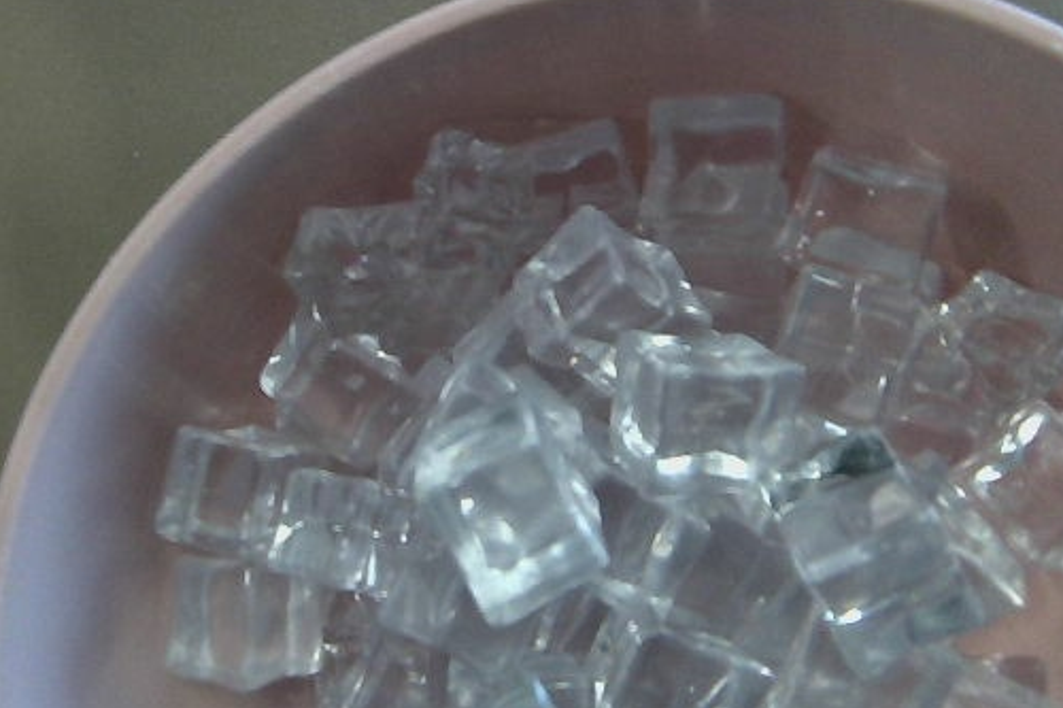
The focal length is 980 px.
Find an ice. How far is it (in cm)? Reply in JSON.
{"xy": [245, 621], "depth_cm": 18.4}
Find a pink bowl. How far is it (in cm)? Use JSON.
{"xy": [868, 47], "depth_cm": 14.1}
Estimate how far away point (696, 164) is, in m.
0.177
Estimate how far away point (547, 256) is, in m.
0.175
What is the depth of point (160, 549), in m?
0.181
